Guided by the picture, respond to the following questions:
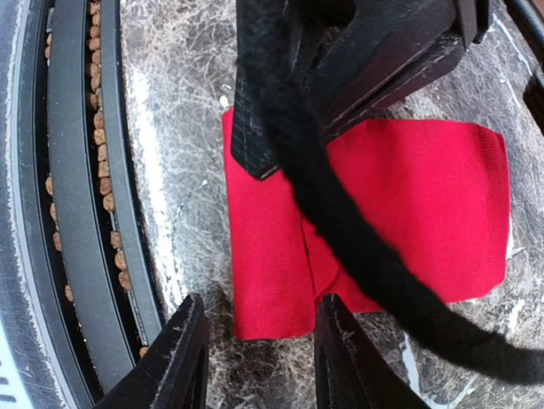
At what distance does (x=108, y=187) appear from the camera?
0.379ft

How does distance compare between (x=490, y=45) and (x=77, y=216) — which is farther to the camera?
(x=490, y=45)

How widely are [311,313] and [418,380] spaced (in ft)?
0.241

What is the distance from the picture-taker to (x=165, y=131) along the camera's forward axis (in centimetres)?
11.5

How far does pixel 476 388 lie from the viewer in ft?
0.391

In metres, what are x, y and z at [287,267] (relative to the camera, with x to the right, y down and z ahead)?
(0.005, 0.021, 0.101)

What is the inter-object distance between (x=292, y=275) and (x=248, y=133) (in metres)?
0.049

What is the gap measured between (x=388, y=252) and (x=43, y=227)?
14.9 cm

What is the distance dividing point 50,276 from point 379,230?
0.142 meters

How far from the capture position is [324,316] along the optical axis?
0.245 feet

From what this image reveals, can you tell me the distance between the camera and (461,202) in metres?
0.115

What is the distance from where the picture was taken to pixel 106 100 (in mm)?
113

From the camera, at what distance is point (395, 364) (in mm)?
116

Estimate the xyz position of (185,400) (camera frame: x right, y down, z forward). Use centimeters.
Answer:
(-2.0, 4.7, 6.0)

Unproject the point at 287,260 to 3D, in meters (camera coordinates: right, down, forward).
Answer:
(0.005, 0.019, 0.101)

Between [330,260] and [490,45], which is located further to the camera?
[490,45]

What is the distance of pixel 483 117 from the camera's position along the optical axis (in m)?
0.128

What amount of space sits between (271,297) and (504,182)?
11.9cm

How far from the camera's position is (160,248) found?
112 mm

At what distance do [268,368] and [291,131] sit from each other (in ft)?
0.301

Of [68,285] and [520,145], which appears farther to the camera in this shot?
[520,145]
